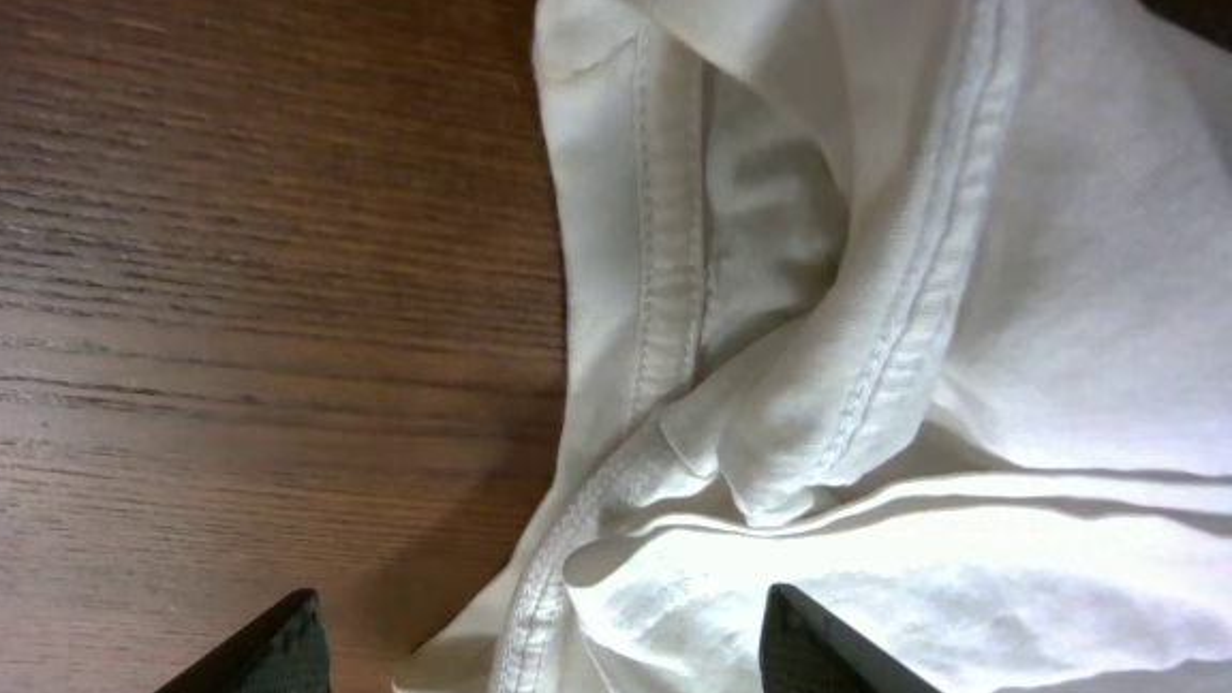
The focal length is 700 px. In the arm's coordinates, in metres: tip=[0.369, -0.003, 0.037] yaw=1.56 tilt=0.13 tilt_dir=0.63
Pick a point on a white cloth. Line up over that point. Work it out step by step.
White cloth: pixel (897, 193)
Spot straight below the gripper: (529, 424)
Gap right in the picture: about 0.042 m
Gap up in the picture: about 0.055 m
Picture right, in the arm's axes = (cos(yaw), sin(yaw)) = (cos(1.56), sin(1.56)) = (0.011, 1.000)
Picture up, in the arm's axes = (-sin(yaw), cos(yaw)) = (-1.000, 0.011)
Move = gap right * picture right + gap up * picture up = 0.042 * (0.011, 1.000) + 0.055 * (-1.000, 0.011) = (-0.055, 0.043) m
New position = tip + move = (0.369, -0.003) + (-0.055, 0.043) = (0.314, 0.040) m
Length of the move = sqrt((-0.055)^2 + 0.043^2) = 0.070 m
Already lined up (within 0.02 m)? 0.070 >= 0.02, so no
